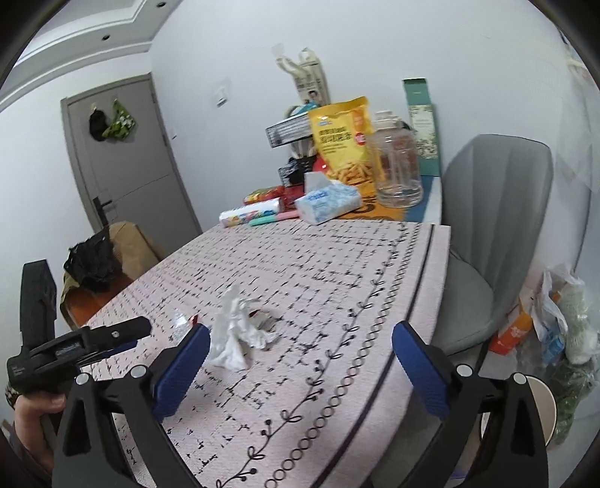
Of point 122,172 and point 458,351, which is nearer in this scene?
point 458,351

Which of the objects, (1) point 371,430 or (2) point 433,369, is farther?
(1) point 371,430

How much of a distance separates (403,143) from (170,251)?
6.258 feet

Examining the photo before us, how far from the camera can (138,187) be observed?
1.445 metres

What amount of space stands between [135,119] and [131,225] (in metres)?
1.316

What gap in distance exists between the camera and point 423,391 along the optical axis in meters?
0.072

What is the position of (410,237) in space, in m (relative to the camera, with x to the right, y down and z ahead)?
(0.194, -0.036, 0.372)

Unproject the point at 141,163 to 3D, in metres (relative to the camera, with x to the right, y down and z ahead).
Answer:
(-1.280, -0.759, 1.428)

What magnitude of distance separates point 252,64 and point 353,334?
4.185ft

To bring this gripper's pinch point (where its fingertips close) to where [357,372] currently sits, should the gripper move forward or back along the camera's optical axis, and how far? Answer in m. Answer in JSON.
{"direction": "forward", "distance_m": 0.063}

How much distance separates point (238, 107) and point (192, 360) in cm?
134.1

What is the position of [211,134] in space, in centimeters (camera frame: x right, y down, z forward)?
(-57.7, -80.2, 127.1)

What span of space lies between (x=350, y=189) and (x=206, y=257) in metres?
0.387

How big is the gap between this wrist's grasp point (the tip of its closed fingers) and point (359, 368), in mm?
110

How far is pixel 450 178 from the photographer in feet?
2.165

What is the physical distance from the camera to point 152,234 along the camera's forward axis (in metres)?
1.605

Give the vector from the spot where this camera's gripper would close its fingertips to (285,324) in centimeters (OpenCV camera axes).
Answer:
(-1.9, 4.6, 14.5)

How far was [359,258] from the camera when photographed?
358mm

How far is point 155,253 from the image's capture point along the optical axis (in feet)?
2.569

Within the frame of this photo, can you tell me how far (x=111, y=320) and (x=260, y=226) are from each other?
0.464 metres

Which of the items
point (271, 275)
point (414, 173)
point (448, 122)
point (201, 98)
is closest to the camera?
point (271, 275)

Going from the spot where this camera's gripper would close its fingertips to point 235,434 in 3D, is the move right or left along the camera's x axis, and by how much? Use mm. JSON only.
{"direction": "left", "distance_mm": 60}

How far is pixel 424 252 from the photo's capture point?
12.82 inches

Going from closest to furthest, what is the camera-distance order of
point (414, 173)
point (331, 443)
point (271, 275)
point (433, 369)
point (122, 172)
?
point (433, 369) → point (331, 443) → point (271, 275) → point (414, 173) → point (122, 172)

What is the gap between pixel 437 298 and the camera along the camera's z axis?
0.817 feet

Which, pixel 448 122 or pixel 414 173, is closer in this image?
pixel 414 173

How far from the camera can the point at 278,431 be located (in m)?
0.157
